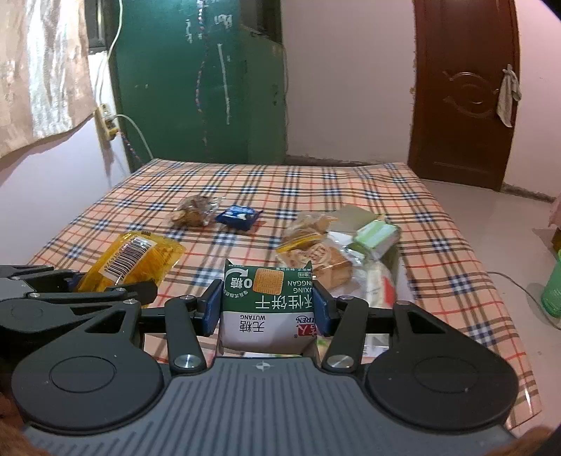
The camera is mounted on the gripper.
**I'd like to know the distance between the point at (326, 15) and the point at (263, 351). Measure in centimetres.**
The distance is about 172.1 cm.

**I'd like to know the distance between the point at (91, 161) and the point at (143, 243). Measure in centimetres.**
The distance is about 95.7 cm.

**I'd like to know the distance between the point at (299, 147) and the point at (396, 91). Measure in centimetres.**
The distance is about 77.1 cm.

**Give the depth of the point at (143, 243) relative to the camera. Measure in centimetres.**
It's 19.4 cm away.

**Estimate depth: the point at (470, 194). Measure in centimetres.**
I'd say 143.6 cm.

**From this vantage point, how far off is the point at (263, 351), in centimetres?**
I'd estimate 11.4 cm.

